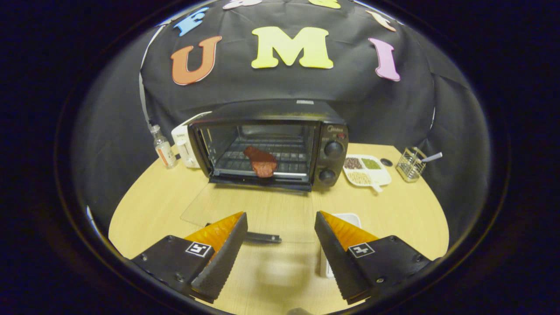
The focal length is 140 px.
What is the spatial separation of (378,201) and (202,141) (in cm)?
46.1

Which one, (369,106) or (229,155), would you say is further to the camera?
(369,106)

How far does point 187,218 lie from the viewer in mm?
262

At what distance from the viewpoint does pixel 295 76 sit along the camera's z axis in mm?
491

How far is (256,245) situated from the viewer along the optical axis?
22.3cm

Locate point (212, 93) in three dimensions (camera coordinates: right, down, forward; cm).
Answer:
(-32.1, -36.3, 52.1)

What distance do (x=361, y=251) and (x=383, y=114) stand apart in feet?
2.46

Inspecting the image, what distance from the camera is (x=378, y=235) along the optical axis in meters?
0.21

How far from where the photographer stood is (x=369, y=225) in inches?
9.58

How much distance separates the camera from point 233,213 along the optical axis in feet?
0.94

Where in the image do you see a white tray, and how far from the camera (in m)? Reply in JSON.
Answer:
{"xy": [348, 217], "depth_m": 0.232}

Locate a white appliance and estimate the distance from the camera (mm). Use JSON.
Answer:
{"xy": [186, 151], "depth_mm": 374}

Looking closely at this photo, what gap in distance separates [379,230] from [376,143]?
0.59m

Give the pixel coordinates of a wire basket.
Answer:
(410,165)

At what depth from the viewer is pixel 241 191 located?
1.135 feet

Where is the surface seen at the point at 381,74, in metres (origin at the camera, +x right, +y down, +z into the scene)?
(0.461, -0.480, 0.417)

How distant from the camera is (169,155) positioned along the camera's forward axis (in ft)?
1.35

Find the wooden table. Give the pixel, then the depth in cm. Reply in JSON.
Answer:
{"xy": [393, 218], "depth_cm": 24.1}

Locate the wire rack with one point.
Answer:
[288,153]

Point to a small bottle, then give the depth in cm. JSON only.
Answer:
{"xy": [163, 151], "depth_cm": 38.4}

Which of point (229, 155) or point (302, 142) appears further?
point (302, 142)

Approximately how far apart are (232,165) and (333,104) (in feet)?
1.62

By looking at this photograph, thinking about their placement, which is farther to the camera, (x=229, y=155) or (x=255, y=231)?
(x=229, y=155)
